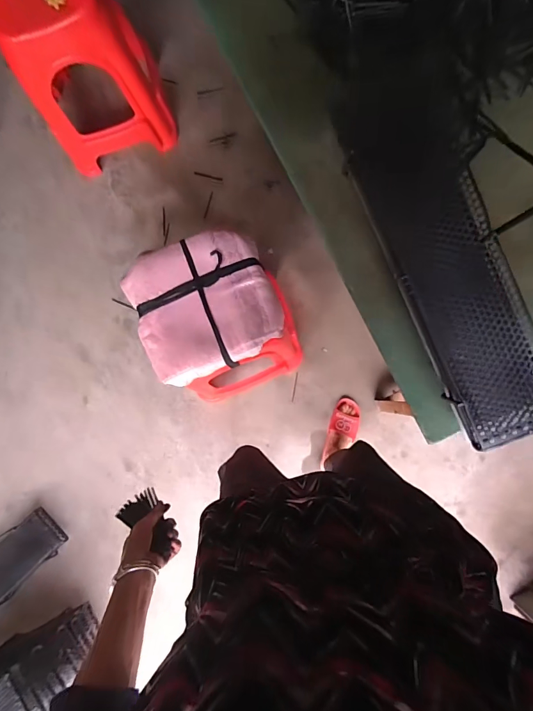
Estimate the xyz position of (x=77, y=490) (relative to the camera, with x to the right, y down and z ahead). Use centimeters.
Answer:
(-67.0, 48.6, 135.8)

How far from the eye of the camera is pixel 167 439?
135.2 centimetres

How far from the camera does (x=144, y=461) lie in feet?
4.42

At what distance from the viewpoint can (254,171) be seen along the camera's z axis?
56.89 inches

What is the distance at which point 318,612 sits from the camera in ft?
0.79

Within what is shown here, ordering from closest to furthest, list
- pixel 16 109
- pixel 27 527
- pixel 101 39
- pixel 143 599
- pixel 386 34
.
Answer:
pixel 143 599 < pixel 386 34 < pixel 101 39 < pixel 27 527 < pixel 16 109

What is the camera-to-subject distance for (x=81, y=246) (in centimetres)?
143.5

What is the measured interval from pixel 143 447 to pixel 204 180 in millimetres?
971

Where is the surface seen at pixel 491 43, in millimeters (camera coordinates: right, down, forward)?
(445, -610, 812)

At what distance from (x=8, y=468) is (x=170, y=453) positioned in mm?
598

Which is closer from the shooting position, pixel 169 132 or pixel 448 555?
pixel 448 555

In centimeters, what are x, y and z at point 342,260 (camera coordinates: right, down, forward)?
(14.8, -18.2, 77.7)

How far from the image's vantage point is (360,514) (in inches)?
15.83

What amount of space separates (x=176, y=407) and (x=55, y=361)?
1.505ft

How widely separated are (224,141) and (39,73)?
1.882 ft

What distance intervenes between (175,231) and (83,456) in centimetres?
86.7

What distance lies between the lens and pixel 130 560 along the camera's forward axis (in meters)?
0.53

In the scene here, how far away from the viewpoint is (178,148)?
144.5cm

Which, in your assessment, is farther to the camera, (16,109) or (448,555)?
(16,109)

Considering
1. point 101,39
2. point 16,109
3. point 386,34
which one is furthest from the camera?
point 16,109

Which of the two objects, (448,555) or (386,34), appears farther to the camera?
(386,34)

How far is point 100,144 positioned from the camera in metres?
1.31

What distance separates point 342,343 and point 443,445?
489 mm
